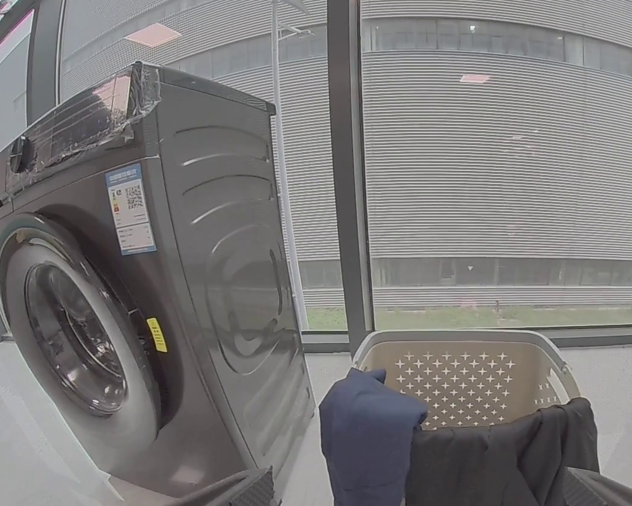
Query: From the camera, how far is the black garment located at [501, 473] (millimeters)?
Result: Roughly 305mm
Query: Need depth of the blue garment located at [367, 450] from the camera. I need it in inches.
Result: Roughly 13.9in
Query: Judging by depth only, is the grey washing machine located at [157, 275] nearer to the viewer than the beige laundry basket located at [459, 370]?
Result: Yes
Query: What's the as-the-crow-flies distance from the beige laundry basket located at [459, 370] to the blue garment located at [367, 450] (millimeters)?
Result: Roughly 328mm
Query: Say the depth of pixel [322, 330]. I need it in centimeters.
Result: Roughly 126.9cm
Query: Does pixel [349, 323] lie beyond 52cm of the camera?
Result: Yes
